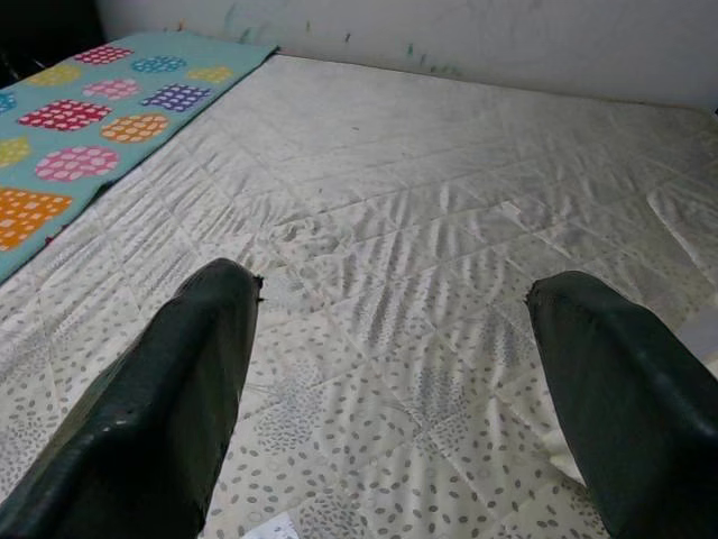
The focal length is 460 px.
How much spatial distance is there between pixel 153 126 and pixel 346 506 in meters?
0.831

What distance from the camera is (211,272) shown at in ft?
0.291

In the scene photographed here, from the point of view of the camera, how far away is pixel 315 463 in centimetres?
42.7

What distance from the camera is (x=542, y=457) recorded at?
44.6cm

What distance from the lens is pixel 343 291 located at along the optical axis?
60.5cm

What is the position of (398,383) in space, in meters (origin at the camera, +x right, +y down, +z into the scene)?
(0.045, 0.126, 0.500)

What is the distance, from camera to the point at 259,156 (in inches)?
34.25

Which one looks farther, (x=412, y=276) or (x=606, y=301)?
(x=412, y=276)

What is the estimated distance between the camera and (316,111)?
1053 millimetres

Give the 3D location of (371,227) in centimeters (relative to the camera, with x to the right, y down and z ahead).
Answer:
(2.3, -6.2, 71.8)

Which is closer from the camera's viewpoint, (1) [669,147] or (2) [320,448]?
(2) [320,448]

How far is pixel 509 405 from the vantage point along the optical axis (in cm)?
48.8

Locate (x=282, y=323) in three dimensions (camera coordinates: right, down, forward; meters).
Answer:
(-0.090, 0.068, 0.555)

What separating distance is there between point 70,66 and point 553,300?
1.379 meters

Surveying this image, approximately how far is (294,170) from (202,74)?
529 millimetres

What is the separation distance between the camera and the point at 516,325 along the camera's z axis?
580mm

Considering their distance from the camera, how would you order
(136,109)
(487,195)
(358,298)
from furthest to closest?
(136,109), (487,195), (358,298)

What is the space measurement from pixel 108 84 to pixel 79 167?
0.394m

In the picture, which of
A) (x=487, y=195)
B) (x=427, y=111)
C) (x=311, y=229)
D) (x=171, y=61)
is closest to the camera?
(x=311, y=229)

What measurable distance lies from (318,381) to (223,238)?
0.288 meters

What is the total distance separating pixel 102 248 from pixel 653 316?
69.5 cm

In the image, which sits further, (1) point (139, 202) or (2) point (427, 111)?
(2) point (427, 111)

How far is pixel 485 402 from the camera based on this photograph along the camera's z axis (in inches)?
19.23
